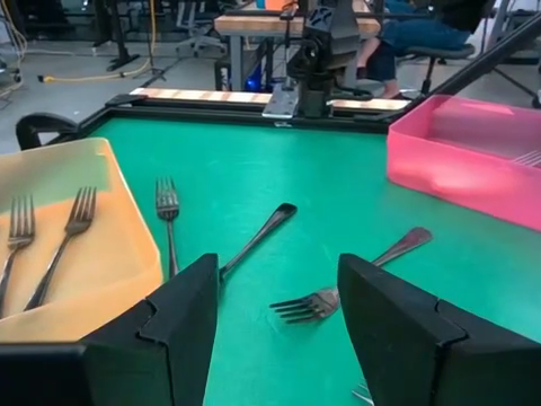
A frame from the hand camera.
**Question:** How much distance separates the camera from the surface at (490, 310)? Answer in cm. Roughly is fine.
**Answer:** Maybe 30 cm.

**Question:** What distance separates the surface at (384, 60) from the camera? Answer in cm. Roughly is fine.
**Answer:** Looks like 213 cm.

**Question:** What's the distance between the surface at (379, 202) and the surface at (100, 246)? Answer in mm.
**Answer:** It's about 307 mm.

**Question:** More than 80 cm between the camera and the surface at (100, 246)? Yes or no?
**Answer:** No.

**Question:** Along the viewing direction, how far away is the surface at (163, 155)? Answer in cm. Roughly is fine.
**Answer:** Around 52 cm.

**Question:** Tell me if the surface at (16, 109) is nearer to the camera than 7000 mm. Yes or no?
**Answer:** Yes.

